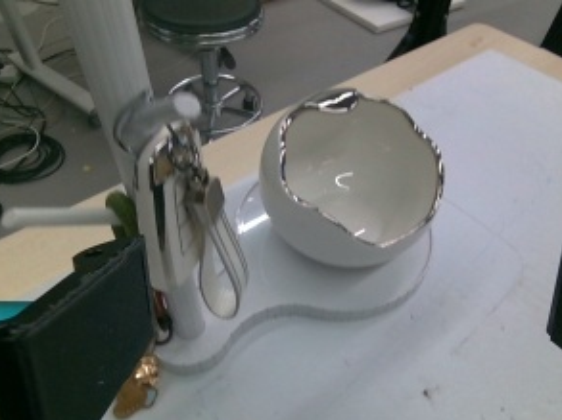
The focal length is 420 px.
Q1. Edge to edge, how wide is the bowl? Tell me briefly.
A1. Approximately 0.123 meters.

